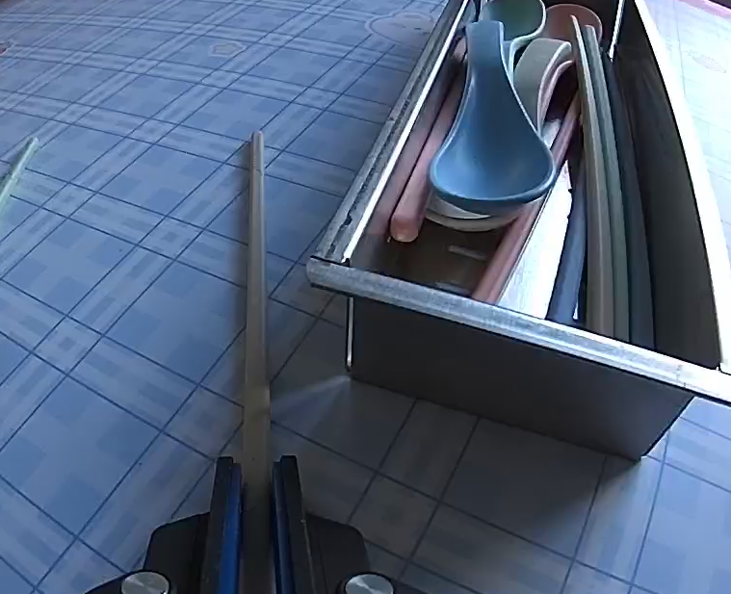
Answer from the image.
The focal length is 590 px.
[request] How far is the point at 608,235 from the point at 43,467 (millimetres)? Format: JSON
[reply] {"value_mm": 178}
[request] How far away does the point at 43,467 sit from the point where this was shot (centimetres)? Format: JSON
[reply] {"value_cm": 12.9}
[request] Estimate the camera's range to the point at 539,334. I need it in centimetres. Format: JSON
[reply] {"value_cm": 11.4}
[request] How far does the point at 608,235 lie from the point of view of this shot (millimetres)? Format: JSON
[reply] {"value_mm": 179}
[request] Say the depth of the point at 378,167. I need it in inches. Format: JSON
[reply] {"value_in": 5.8}
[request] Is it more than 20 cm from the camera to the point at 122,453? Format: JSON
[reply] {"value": false}
